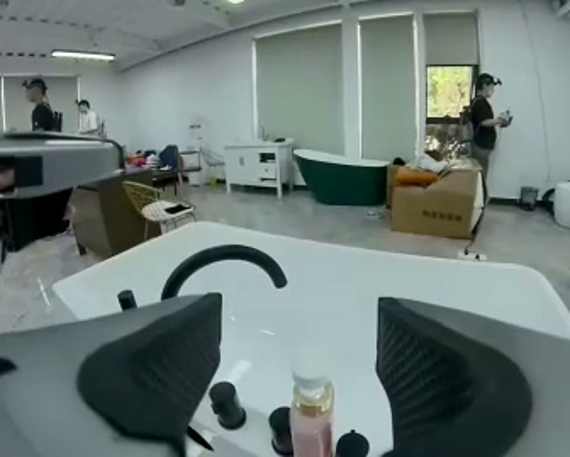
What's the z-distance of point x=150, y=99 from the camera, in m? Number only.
4.755
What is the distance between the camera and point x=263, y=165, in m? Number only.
3.514
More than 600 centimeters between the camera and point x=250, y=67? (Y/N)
N
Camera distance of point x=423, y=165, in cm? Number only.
207.5
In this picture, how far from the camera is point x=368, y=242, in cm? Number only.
218.4
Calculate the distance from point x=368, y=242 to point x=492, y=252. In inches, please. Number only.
41.2
